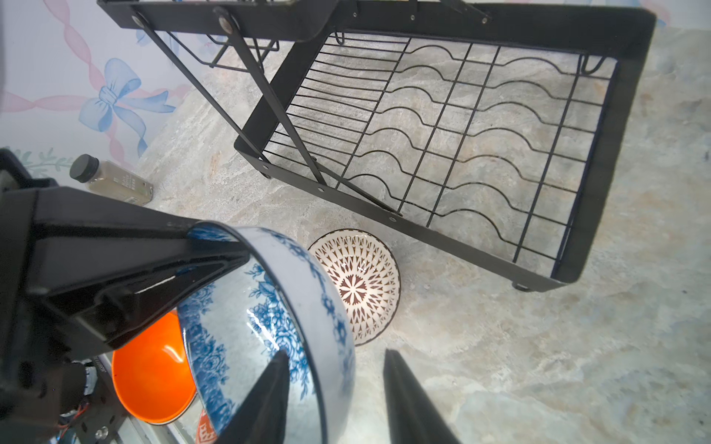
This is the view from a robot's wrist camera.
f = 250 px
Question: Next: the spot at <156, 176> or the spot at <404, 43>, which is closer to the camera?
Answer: spot at <404, 43>

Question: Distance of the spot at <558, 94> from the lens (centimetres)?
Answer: 29.4

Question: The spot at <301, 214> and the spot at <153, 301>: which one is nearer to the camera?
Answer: spot at <153, 301>

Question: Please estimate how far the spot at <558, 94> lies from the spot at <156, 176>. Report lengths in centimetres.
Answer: 65.7

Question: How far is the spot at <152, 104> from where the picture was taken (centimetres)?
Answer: 57.8

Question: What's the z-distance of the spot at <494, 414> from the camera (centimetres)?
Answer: 23.7

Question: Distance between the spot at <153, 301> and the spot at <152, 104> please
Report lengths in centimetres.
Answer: 63.5

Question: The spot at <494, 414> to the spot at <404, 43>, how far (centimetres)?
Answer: 46.1

